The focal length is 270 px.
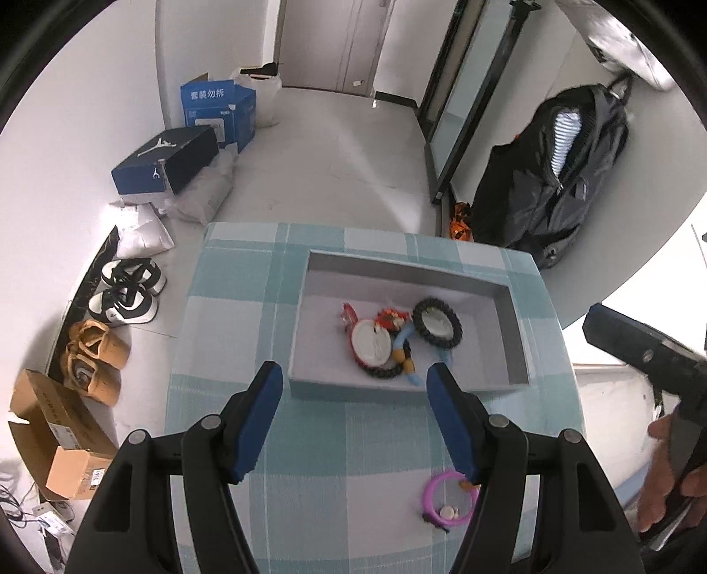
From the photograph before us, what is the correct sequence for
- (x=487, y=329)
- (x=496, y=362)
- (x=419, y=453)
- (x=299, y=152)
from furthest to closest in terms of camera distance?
(x=299, y=152) > (x=487, y=329) > (x=496, y=362) > (x=419, y=453)

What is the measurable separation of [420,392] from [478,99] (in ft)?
3.12

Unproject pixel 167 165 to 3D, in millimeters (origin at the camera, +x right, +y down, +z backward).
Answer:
(-540, -395, -582)

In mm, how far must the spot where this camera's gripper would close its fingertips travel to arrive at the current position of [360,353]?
84

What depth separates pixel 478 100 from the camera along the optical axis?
647 millimetres

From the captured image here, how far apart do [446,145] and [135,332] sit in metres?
1.37

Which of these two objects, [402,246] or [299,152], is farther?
[299,152]

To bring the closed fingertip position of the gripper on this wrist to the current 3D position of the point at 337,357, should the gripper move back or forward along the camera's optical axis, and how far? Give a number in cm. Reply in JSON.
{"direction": "forward", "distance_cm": 9.2}

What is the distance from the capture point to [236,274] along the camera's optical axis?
24.5 cm

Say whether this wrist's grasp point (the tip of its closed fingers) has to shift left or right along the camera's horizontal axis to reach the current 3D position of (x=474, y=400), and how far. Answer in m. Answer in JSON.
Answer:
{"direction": "right", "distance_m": 0.042}

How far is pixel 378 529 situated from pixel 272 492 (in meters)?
0.09

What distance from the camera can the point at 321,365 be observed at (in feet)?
0.71

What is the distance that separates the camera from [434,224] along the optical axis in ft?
3.31

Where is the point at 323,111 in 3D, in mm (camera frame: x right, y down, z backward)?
(-195, -1241, -1459)

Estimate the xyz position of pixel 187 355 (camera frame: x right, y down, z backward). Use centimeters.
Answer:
(-14.0, 4.6, -19.6)

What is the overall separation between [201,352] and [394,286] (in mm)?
175

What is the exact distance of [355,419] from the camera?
202 mm

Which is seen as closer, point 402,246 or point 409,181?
point 402,246

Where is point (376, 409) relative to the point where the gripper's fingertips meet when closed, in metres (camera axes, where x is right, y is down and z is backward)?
(0.019, 0.053, -0.078)

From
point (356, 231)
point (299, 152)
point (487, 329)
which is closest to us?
point (487, 329)

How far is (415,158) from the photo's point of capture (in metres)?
1.29

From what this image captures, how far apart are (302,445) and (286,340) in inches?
3.48

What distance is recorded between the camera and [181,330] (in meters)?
0.20

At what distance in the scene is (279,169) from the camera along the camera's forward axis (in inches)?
40.55

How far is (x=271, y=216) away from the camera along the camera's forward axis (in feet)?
2.88

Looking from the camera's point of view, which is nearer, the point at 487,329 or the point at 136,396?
the point at 487,329

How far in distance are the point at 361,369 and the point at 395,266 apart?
0.09 m
